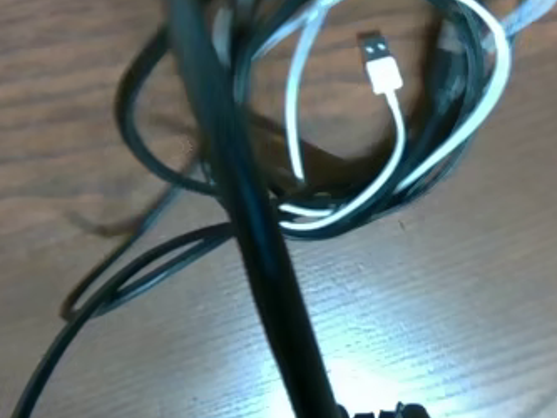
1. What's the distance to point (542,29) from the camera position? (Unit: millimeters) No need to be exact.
263mm
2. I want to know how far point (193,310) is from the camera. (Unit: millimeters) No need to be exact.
275mm
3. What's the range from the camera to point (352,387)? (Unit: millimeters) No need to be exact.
283mm
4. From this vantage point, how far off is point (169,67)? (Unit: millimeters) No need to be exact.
263mm
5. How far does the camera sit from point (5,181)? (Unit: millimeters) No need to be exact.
267mm
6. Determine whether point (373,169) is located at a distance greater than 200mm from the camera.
yes
